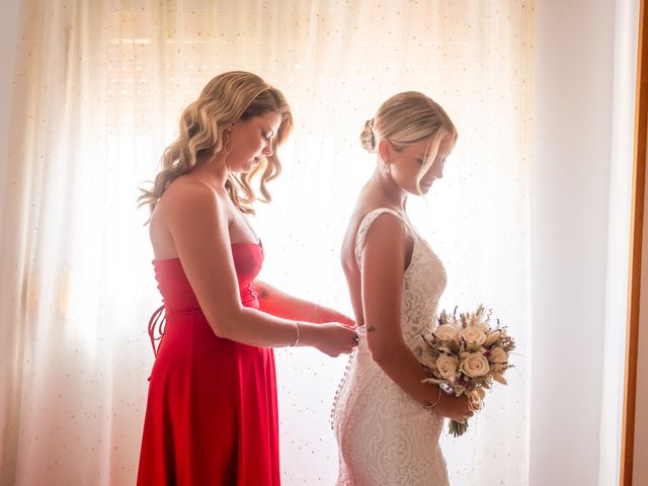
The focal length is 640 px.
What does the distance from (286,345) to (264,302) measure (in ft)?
1.40

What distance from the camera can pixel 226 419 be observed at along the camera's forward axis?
1942 mm

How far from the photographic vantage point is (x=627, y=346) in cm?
214

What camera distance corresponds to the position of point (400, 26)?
2.70 m

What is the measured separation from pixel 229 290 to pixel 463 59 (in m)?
1.51

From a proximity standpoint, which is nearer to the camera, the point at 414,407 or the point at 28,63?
the point at 414,407

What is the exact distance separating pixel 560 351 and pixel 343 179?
1183mm

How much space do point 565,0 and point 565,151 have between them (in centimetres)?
63

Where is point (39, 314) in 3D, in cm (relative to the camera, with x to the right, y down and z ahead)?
(-123, 31, 277)

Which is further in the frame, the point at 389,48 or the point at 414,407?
the point at 389,48

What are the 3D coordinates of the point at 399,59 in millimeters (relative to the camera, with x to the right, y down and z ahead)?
(318, -774, 2699)

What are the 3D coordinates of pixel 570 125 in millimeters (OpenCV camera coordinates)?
(1037, -496, 2697)

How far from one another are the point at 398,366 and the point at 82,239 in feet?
5.47

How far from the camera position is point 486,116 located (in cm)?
269

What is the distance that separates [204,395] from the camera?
1935mm

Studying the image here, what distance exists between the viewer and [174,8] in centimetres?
276

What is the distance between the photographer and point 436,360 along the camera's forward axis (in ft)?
5.83

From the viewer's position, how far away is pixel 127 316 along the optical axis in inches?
110

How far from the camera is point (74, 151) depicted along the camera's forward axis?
2.76 meters

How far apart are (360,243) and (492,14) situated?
4.69 ft
